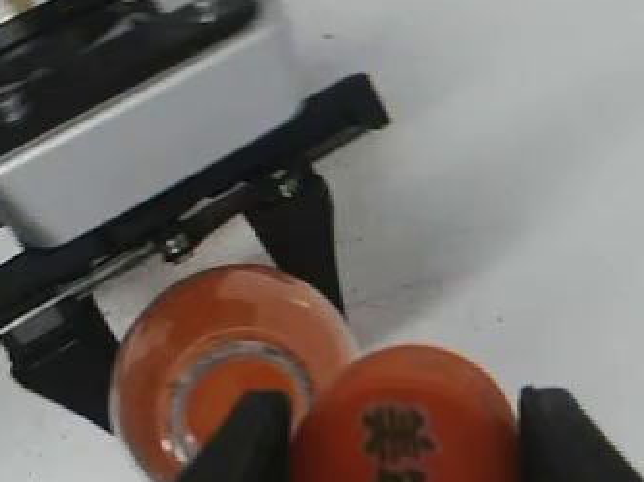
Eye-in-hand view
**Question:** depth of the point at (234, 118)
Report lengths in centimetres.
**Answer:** 21.0 cm

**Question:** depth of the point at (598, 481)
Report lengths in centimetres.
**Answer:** 9.0 cm

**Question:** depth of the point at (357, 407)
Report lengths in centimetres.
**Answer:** 11.1 cm

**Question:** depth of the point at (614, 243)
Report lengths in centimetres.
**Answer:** 43.0 cm

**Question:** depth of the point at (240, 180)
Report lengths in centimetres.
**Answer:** 28.1 cm

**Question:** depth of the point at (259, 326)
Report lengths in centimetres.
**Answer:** 21.1 cm

